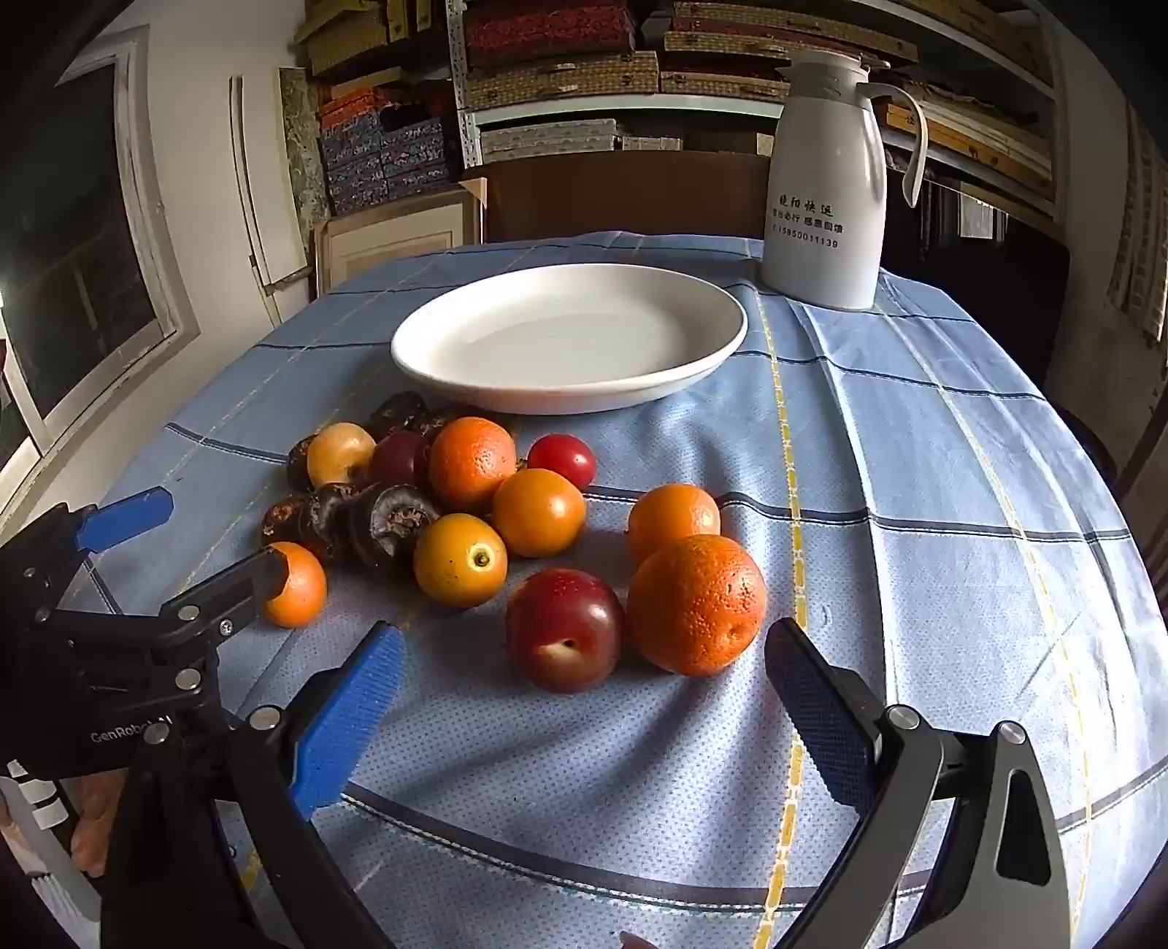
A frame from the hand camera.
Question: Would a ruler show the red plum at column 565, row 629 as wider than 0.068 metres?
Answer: no

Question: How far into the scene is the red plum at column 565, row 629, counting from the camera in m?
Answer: 0.13

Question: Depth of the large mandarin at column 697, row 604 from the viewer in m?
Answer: 0.13

